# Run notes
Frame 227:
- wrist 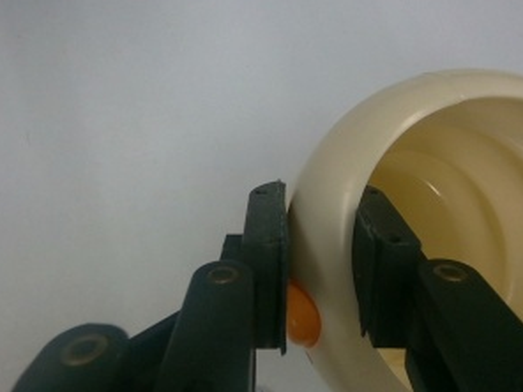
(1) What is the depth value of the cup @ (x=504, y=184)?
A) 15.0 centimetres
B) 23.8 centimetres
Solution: A) 15.0 centimetres
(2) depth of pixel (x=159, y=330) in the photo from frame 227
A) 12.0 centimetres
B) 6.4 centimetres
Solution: B) 6.4 centimetres
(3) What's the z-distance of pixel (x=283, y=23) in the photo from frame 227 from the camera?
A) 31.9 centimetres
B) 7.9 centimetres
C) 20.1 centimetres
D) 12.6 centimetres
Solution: C) 20.1 centimetres
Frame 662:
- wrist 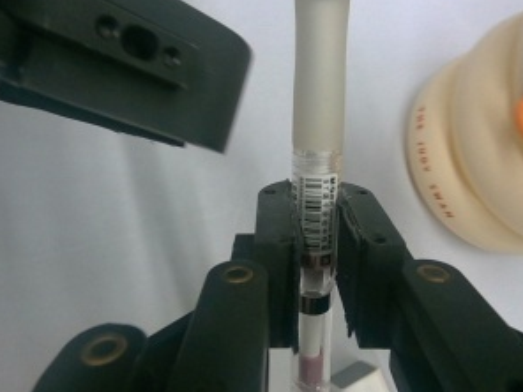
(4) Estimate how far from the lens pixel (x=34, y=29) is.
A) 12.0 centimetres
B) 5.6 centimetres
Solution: B) 5.6 centimetres
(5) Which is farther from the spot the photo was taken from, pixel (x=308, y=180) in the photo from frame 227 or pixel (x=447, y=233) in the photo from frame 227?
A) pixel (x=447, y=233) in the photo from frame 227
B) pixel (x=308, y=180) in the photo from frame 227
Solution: A) pixel (x=447, y=233) in the photo from frame 227
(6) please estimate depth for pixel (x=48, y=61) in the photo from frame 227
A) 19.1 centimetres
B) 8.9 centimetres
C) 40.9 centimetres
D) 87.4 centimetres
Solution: A) 19.1 centimetres
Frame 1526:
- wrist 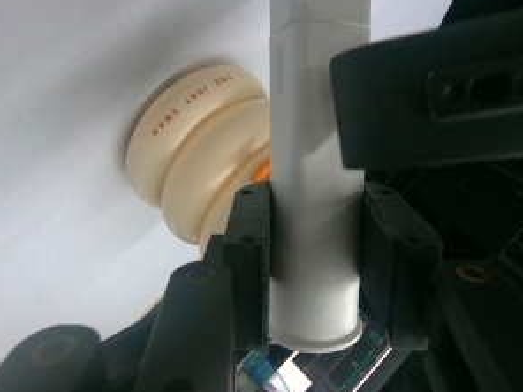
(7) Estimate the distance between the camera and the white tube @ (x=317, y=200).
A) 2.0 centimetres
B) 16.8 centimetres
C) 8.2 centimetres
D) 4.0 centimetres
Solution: C) 8.2 centimetres
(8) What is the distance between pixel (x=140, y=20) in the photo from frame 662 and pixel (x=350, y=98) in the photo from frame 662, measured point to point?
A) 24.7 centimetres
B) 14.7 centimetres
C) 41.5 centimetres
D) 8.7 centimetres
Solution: B) 14.7 centimetres
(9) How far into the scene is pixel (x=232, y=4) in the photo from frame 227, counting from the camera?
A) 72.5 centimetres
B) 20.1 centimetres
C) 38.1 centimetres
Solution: B) 20.1 centimetres
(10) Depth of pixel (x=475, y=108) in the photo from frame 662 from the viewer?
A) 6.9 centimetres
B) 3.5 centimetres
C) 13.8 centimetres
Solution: C) 13.8 centimetres
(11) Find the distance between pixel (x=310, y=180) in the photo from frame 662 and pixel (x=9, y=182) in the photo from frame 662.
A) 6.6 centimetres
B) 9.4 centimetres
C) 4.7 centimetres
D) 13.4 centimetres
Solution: D) 13.4 centimetres
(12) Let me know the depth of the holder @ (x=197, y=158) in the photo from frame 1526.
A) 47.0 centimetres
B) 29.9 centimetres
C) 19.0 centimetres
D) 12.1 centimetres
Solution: C) 19.0 centimetres
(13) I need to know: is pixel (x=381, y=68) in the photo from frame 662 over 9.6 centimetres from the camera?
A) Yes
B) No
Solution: A) Yes
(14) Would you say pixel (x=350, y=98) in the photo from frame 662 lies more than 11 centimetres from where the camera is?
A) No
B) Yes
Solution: B) Yes
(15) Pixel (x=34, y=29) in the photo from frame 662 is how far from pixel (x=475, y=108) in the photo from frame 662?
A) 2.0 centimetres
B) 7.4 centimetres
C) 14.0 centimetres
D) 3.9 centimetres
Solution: C) 14.0 centimetres
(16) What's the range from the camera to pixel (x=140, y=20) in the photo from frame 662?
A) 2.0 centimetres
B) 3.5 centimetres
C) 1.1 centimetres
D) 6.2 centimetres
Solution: D) 6.2 centimetres
